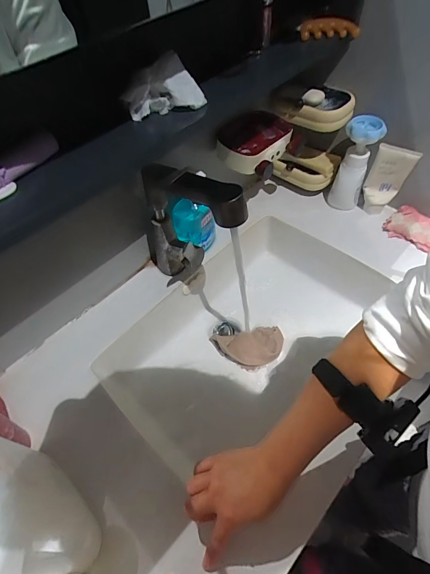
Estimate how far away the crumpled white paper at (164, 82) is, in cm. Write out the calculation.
Opposite edges: (132, 119), (193, 77)
Real span ≈ 9.4 cm
Span in the image = √((193 - 132)² + (119 - 77)²) = 74 px
Focal length ≈ 330 px
Depth = focal length × real span / span in the image = 330 × 9.4 / 74 = 41.9 cm
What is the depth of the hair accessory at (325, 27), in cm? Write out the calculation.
Opposite edges: (298, 30), (359, 27)
Real span ≈ 10.2 cm
Span in the image = √((359 - 298)² + (30 - 27)²) = 61 px
Depth = focal length × real span / span in the image = 330 × 10.2 / 61 = 55.2 cm
